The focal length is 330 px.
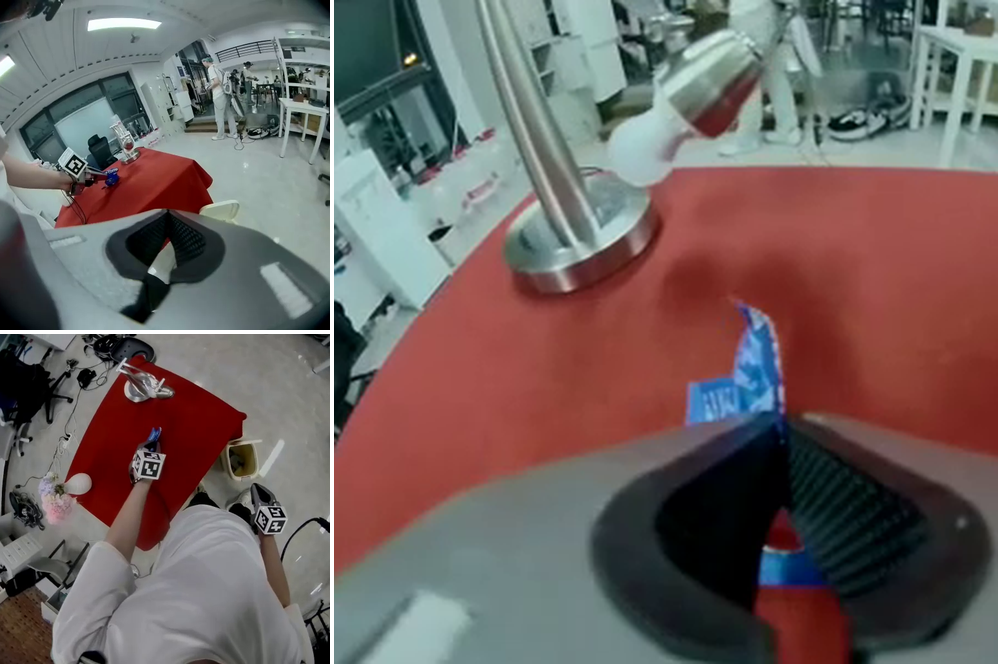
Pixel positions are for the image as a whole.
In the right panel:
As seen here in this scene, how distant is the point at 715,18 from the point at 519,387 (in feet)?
23.03

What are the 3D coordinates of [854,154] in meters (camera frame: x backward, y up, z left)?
(-1.587, 1.066, -1.112)

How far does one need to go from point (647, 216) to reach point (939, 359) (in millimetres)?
254

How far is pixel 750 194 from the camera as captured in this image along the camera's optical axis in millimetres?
299

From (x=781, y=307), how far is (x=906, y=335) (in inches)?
3.32

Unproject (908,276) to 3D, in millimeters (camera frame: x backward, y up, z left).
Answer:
(-189, 33, -169)

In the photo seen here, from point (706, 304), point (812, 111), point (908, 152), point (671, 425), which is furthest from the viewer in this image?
point (812, 111)

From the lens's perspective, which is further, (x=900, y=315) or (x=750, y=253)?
(x=750, y=253)

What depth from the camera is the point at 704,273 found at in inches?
9.96

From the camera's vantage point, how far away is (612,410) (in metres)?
0.21

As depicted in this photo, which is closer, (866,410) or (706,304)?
(866,410)

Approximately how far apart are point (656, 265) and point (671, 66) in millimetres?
154

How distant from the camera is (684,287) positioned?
9.87 inches

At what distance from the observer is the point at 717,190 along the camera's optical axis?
320 millimetres

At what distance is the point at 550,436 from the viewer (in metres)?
0.21

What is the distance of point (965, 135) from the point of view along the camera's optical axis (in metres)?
1.40

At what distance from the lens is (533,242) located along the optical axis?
30.2cm
